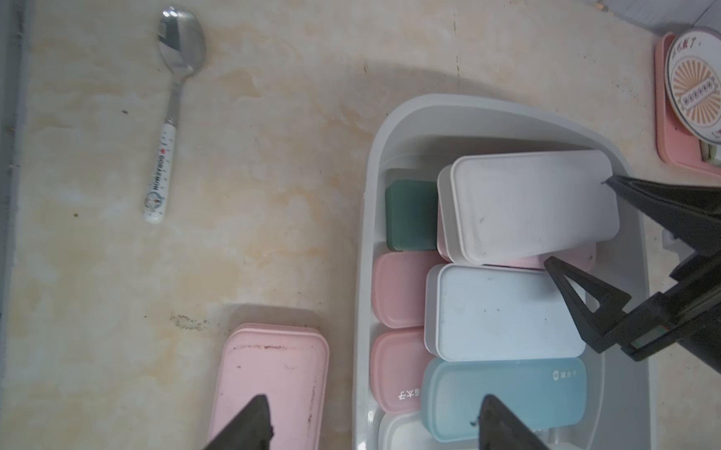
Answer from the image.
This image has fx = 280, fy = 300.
[request] Compute the depth of the storage box seen at column 364, row 283 in camera coordinates. Use a full sentence.
[reply] Measured from the camera, the storage box seen at column 364, row 283 is 20.0 centimeters away.
[request] Depth of the surface at column 50, row 271 from the viewer? Use a full sentence.
[reply] The surface at column 50, row 271 sits 21.7 centimeters from the camera.
[request] I'd like to know how much farther the surface at column 571, row 92 is than the surface at column 544, row 287 from where the camera is. Use a full sentence.
[reply] Relative to the surface at column 544, row 287, the surface at column 571, row 92 is further back by 11.0 centimeters.
[request] From the surface at column 182, row 221, how far is the storage box seen at column 364, row 283? Use a full sentence.
[reply] Taking depth into account, the surface at column 182, row 221 and the storage box seen at column 364, row 283 are 17.4 centimeters apart.
[request] Let me know the depth of the surface at column 207, row 138. Use a full sentence.
[reply] The camera sees the surface at column 207, row 138 at a depth of 26.5 centimeters.
[request] quick q: the surface at column 81, row 82 under 60 centimeters from the cam? Answer yes or no.
[reply] yes
[request] distance from camera to the surface at column 259, row 271? Use a full sentence.
[reply] The depth of the surface at column 259, row 271 is 26.2 centimeters.
